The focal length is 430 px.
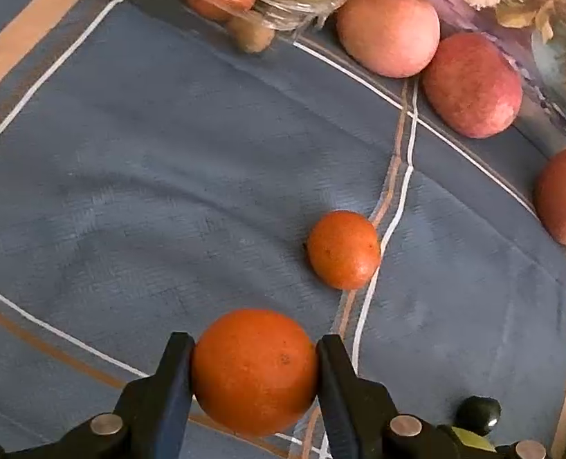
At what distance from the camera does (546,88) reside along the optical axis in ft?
1.03

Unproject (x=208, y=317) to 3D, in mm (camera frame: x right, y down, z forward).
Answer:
(-32, 38, 177)

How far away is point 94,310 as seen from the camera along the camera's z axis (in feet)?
0.52

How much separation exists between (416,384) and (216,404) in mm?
144

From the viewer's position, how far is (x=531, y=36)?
28.3 cm

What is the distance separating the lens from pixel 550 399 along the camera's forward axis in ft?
0.81

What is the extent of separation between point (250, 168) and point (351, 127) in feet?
0.25

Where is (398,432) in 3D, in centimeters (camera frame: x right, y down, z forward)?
(2.3, 3.9, 7.4)

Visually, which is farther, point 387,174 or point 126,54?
point 387,174

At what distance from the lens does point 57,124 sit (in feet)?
0.58

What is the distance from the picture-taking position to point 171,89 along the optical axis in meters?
0.21

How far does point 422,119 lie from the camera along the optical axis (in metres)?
0.29

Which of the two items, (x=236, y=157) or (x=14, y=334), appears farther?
(x=236, y=157)

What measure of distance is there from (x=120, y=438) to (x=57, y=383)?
94mm

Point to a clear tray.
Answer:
(291,5)

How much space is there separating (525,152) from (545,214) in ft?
0.23

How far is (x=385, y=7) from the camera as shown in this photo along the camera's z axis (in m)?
0.24

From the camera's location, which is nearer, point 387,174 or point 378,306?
point 378,306
